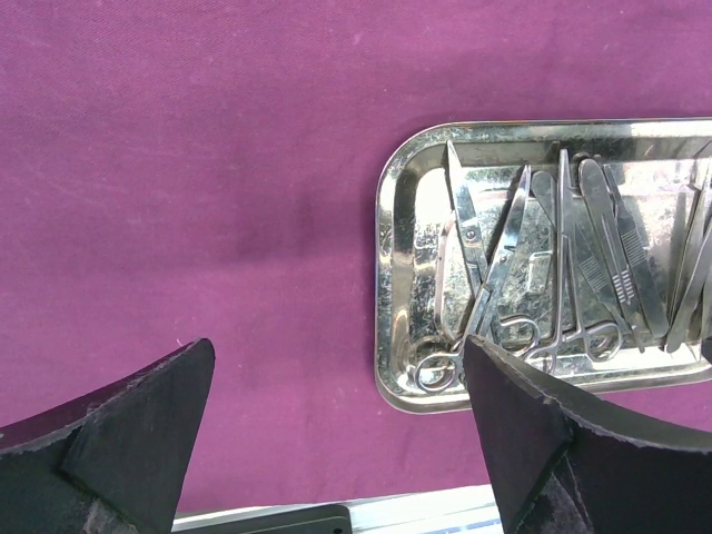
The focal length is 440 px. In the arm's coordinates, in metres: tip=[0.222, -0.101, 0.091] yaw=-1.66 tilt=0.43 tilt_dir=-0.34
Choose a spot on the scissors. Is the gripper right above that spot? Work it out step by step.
Scissors: at (485, 277)
Spot straight below the gripper: (327, 257)
Gap right in the picture ≈ 0.083 m
Gap up in the picture ≈ -0.013 m
Picture right, in the arm's axes = (cos(yaw), sin(yaw)) = (cos(-1.66), sin(-1.66)) = (-0.089, -0.996)
Picture up, in the arm's axes = (-sin(yaw), cos(yaw)) = (0.996, -0.089)
Move = gap right × picture right + gap up × picture up = 0.083 × (-0.089, -0.996) + (-0.013) × (0.996, -0.089) = (-0.020, -0.082) m
New position = tip + move = (0.222, -0.101) + (-0.020, -0.082) = (0.202, -0.183) m
Length of the move = √((-0.020)² + (-0.082)²) = 0.084 m
Lined up (within 0.02 m)? 0.084 ≥ 0.02, so no
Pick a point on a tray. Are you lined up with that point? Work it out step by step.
Tray: at (653, 156)
Spot straight below the gripper: (327, 257)
Gap right in the picture ≈ 0.166 m
Gap up in the picture ≈ 0.050 m
Picture right, in the arm's axes = (cos(yaw), sin(yaw)) = (cos(-1.66), sin(-1.66)) = (-0.089, -0.996)
Picture up, in the arm's axes = (-sin(yaw), cos(yaw)) = (0.996, -0.089)
Move = gap right × picture right + gap up × picture up = 0.166 × (-0.089, -0.996) + 0.050 × (0.996, -0.089) = (0.035, -0.170) m
New position = tip + move = (0.222, -0.101) + (0.035, -0.170) = (0.257, -0.271) m
Length of the move = √(0.035² + (-0.170)²) = 0.174 m
Lined up (within 0.02 m)? 0.174 ≥ 0.02, so no
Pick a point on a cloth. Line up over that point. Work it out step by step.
Cloth: at (196, 147)
Spot straight below the gripper: (327, 257)
Gap right in the picture ≈ -0.055 m
Gap up in the picture ≈ 0.054 m
Picture right, in the arm's axes = (cos(yaw), sin(yaw)) = (cos(-1.66), sin(-1.66)) = (-0.089, -0.996)
Picture up, in the arm's axes = (-sin(yaw), cos(yaw)) = (0.996, -0.089)
Move = gap right × picture right + gap up × picture up = -0.055 × (-0.089, -0.996) + 0.054 × (0.996, -0.089) = (0.059, 0.050) m
New position = tip + move = (0.222, -0.101) + (0.059, 0.050) = (0.281, -0.051) m
Length of the move = √(0.059² + 0.050²) = 0.077 m
Lined up to begin with (within 0.02 m)? 0.077 ≥ 0.02, so no
